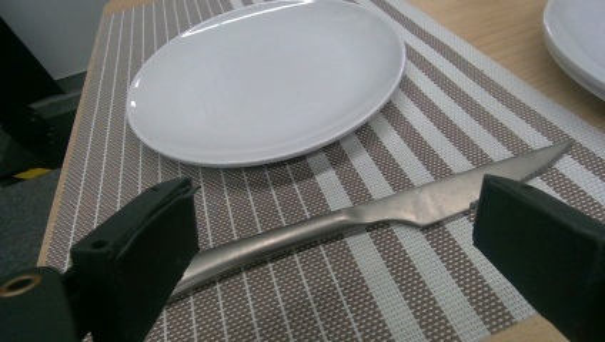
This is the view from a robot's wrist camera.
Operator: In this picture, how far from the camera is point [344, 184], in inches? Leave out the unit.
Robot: 6.6
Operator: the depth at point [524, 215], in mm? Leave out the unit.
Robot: 75
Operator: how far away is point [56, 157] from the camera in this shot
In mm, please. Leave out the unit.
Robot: 1146
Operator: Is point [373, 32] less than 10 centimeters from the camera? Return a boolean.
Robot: False
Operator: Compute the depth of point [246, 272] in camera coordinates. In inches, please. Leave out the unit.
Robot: 5.7
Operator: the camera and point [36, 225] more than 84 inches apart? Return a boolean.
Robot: False
